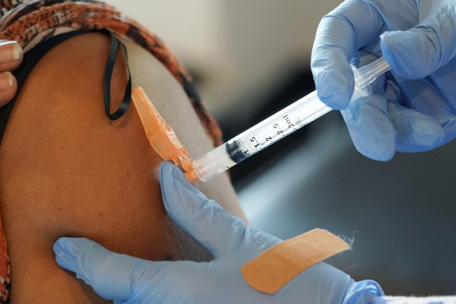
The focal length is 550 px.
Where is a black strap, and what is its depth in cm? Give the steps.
Pixel: (108, 82)
Opposite edges: (110, 32), (116, 119)
Size in the image = sqrt((116 - 110)**2 + (119 - 32)**2) = 87 px
True size ~ 4.0 cm
Depth = focal length * true size / size in the image = 550 * 4.0 / 87 = 25.3 cm
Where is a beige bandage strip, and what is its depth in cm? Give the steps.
Pixel: (290, 260)
Opposite edges: (245, 281), (339, 238)
Size in the image = sqrt((339 - 245)**2 + (281 - 238)**2) = 103 px
True size ~ 4.4 cm
Depth = focal length * true size / size in the image = 550 * 4.4 / 103 = 23.5 cm
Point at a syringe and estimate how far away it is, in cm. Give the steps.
Pixel: (280, 125)
Opposite edges: (195, 172), (388, 64)
Size in the image = sqrt((388 - 195)**2 + (172 - 64)**2) = 221 px
True size ~ 10.4 cm
Depth = focal length * true size / size in the image = 550 * 10.4 / 221 = 25.9 cm
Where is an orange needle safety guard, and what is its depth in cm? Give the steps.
Pixel: (162, 135)
Opposite edges: (132, 91), (194, 180)
Size in the image = sqrt((194 - 132)**2 + (180 - 91)**2) = 108 px
True size ~ 5.0 cm
Depth = focal length * true size / size in the image = 550 * 5.0 / 108 = 25.5 cm
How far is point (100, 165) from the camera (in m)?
0.24
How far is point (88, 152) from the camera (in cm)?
23.7
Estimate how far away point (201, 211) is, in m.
0.24
